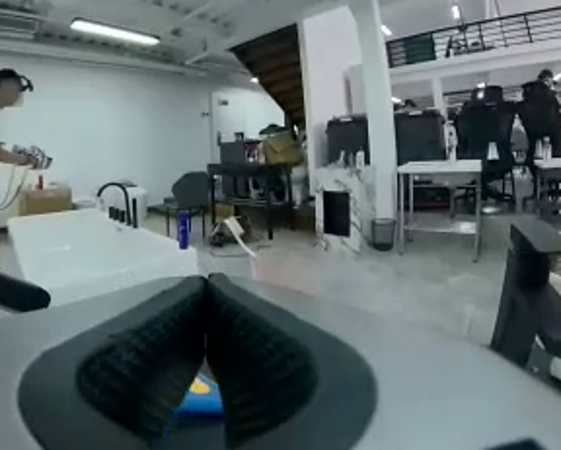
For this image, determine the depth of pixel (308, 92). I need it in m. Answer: Somewhere near 3.637 meters.
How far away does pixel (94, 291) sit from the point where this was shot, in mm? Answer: Looks like 1114 millimeters.
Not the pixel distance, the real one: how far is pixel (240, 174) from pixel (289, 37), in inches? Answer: ~87.2 inches
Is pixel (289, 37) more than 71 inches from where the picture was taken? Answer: Yep.
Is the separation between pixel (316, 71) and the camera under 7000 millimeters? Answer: Yep.
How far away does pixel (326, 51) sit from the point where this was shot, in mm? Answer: Approximately 3878 millimeters.
